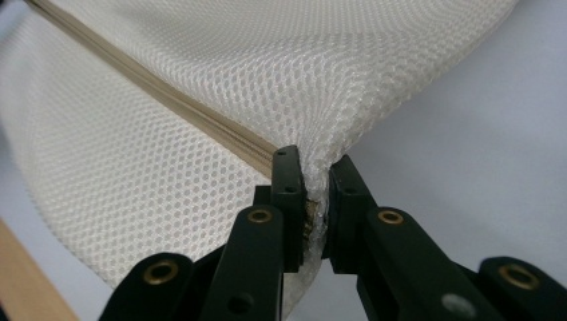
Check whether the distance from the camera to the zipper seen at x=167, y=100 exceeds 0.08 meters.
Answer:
Yes
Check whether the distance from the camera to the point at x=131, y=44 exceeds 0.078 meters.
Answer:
Yes
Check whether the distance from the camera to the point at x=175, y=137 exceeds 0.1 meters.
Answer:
Yes
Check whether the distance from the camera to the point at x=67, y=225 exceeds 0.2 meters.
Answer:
No
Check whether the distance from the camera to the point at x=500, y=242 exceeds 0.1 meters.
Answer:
Yes
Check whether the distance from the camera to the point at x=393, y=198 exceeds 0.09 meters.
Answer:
Yes
